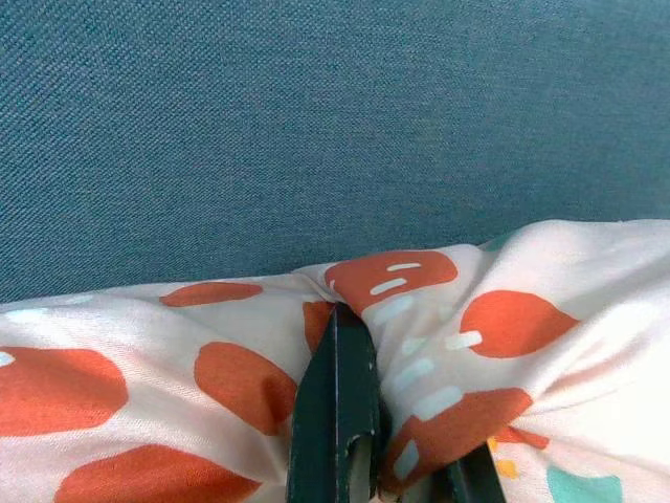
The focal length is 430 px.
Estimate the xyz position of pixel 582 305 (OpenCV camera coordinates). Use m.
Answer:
(0.047, 0.011, 0.080)

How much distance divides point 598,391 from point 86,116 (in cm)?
15.1

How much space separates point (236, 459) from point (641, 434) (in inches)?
2.83

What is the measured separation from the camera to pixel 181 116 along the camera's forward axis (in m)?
0.14

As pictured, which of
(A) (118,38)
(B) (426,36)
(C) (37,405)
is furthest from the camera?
(B) (426,36)

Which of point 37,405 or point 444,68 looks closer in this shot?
point 37,405

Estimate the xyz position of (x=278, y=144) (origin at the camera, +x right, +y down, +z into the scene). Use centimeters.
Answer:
(-2.1, -3.8, 15.9)

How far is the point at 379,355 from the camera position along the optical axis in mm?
77

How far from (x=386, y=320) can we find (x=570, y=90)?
0.19 metres

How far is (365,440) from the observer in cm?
6.4

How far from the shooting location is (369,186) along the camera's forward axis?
18.2 centimetres

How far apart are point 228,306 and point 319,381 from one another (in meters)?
0.04

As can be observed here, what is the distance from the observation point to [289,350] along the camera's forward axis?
0.09 meters

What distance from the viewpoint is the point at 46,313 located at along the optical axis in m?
0.09

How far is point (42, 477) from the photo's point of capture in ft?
0.23

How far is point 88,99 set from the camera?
0.13 meters

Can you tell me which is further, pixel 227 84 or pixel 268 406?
pixel 227 84

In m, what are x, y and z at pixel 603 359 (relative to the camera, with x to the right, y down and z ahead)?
(0.047, 0.020, 0.074)

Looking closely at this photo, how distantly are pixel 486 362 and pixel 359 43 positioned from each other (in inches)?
4.99

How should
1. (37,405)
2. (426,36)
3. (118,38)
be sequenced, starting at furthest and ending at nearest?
(426,36), (118,38), (37,405)

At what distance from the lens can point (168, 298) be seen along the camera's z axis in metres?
0.11

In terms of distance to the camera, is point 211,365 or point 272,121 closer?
point 211,365

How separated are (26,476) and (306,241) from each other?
0.12 meters
